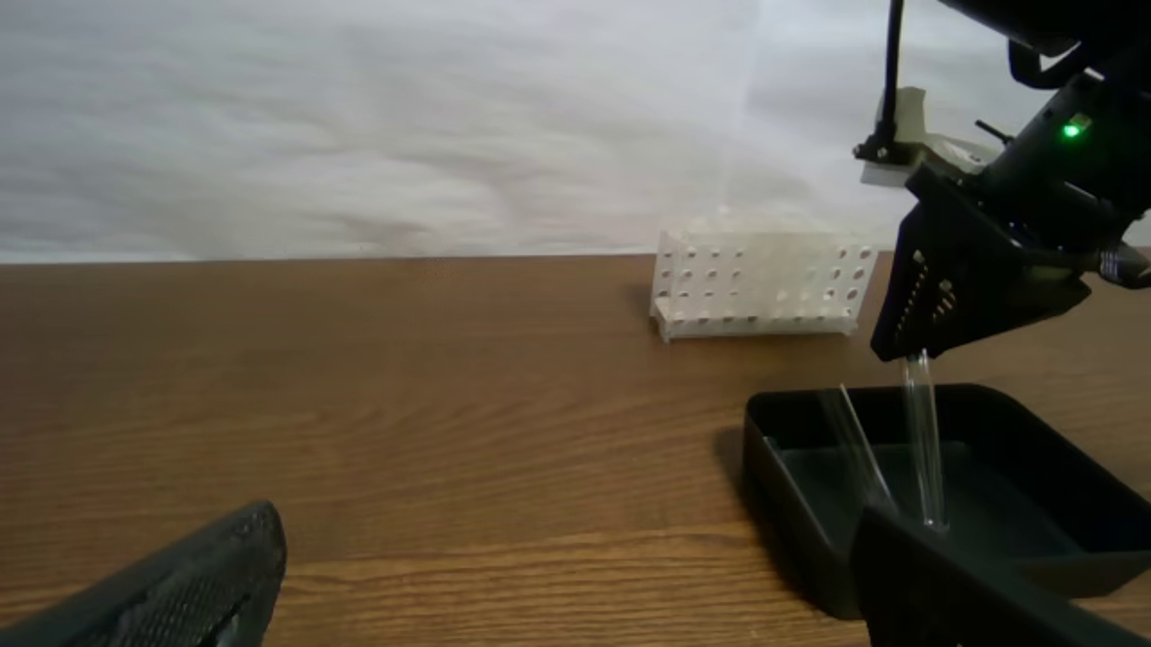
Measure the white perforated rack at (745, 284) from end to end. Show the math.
True size ≈ 18.7 cm
Edges: (653, 285), (867, 285)
Size in the image = 867 - 653 = 214 px
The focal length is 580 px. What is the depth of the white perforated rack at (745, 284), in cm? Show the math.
Distance from the camera = focal length · true size / size in the image = 580 · 18.7 / 214 = 50.7 cm
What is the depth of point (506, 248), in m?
0.638
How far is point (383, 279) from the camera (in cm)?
57.8
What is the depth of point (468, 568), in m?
0.295
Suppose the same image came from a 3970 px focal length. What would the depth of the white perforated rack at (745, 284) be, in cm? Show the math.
Distance from the camera = focal length · true size / size in the image = 3970 · 18.7 / 214 = 346.9 cm
